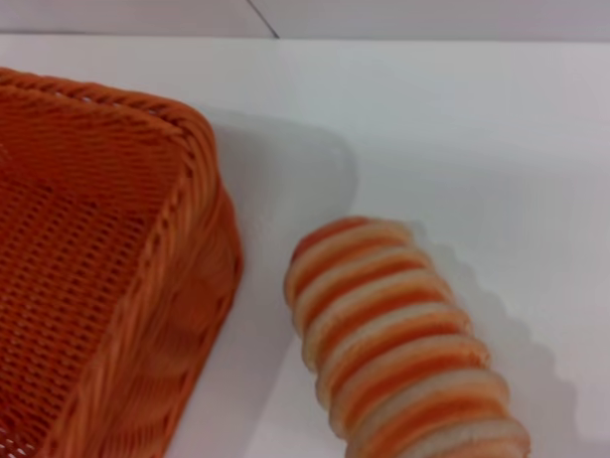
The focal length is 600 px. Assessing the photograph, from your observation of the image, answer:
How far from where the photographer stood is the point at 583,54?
286mm

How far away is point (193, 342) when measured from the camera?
0.291m

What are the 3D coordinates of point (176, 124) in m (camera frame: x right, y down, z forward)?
(-0.056, -0.045, 0.263)

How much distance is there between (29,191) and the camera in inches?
16.12

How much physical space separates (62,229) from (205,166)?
0.184 m

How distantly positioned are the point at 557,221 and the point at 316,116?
0.471 ft

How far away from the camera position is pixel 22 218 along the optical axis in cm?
40.1

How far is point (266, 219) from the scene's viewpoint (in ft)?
1.094

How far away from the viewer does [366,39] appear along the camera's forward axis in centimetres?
34.3

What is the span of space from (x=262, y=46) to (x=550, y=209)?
0.206m

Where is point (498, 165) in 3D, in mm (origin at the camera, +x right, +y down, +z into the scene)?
(92, -30, 287)

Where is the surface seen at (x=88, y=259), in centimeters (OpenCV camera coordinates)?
(-13.0, 1.8, 36.5)

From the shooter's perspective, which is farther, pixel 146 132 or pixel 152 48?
pixel 152 48

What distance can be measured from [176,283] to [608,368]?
175 millimetres

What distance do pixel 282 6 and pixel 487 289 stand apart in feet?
0.628

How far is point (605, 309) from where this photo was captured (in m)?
0.249

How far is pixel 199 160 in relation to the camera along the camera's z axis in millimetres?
241

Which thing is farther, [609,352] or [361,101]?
[361,101]

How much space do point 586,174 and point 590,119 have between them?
1.06 inches

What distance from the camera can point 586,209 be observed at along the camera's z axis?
0.264 meters

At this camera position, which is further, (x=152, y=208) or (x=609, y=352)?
(x=152, y=208)
